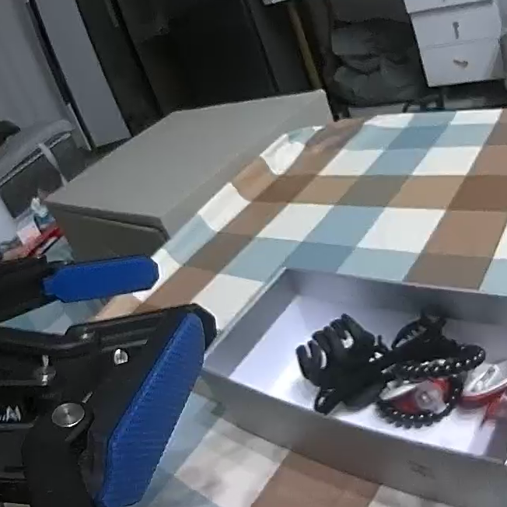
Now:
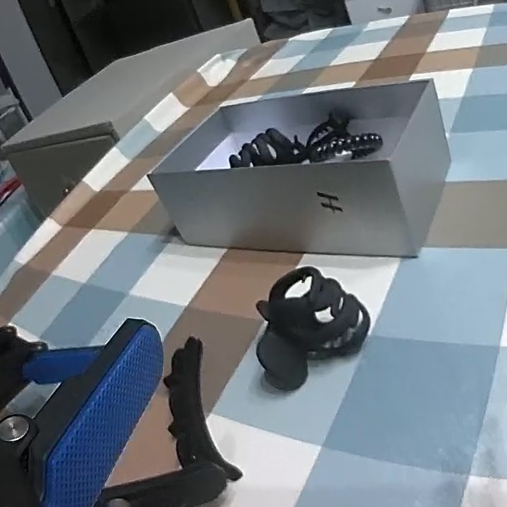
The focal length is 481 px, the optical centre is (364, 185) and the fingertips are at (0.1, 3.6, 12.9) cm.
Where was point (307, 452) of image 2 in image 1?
out of view
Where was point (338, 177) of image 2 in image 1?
[436, 457]
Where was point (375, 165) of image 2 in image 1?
[484, 464]
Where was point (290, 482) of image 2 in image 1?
out of view
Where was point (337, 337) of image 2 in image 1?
out of view
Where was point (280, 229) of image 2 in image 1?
[354, 462]
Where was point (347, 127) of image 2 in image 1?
[443, 328]
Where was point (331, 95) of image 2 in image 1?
[424, 282]
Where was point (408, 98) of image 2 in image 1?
out of view
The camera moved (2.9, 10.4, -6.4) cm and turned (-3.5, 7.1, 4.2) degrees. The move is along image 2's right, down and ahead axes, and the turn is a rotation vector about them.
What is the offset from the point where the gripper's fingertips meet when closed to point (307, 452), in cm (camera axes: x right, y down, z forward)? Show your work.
Same point in image 1: out of view, so can't triangulate
Depth by eye ~ 18.1 cm
Right of the camera ~ -2.4 cm
Down from the camera ~ 11.4 cm
From the fingertips = (right, down, depth) - fingertips = (-2.4, 11.4, 18.1) - (0.1, 3.6, 12.9) = (-2.5, 7.8, 5.2) cm
Would the fingertips close on that exact spot? no
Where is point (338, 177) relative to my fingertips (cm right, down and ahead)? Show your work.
Same point in image 1: (436, 457)
Lens distortion: too large to triangulate
Depth by eye ~ 24.8 cm
Right of the camera = (x - centre x) * depth / focal length = (338 - 364) * 24.8 / 481 = -1.3 cm
Down from the camera = (y - centre y) * depth / focal length = (177 - 185) * 24.8 / 481 = -0.4 cm
From the fingertips = (right, down, depth) - fingertips = (-1.3, -0.4, 24.8) - (0.1, 3.6, 12.9) = (-1.4, -4.0, 11.9) cm
Would the fingertips close on that exact spot? no
